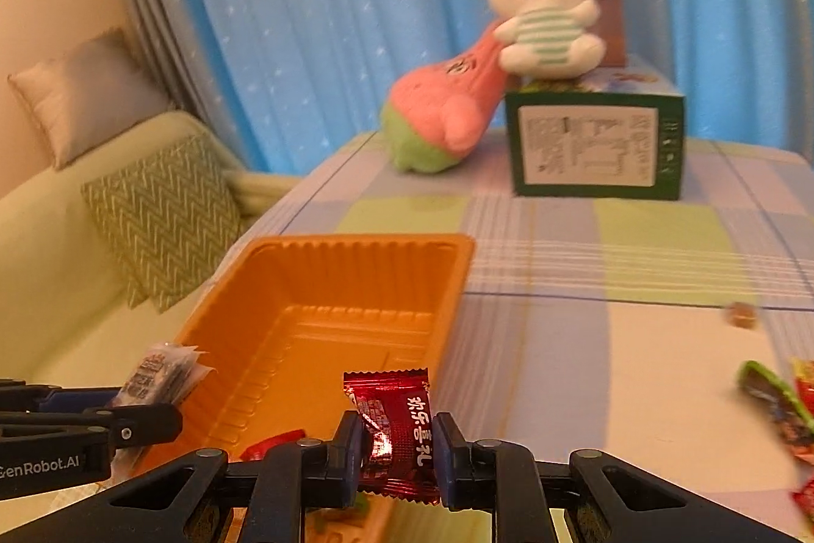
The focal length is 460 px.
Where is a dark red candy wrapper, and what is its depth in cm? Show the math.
Location: (395, 429)
Endpoints: (385, 371), (396, 497)
Apparent size = sqrt((396 - 385)**2 + (497 - 371)**2) = 126 px
True size ~ 4.1 cm
Depth = focal length * true size / apparent size = 460 * 4.1 / 126 = 15.0 cm
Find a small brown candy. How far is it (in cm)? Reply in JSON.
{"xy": [741, 314], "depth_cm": 30.4}
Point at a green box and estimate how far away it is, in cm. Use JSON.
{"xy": [597, 145], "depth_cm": 44.5}
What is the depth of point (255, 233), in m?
0.577
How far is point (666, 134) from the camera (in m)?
0.407
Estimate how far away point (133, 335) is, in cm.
106.6
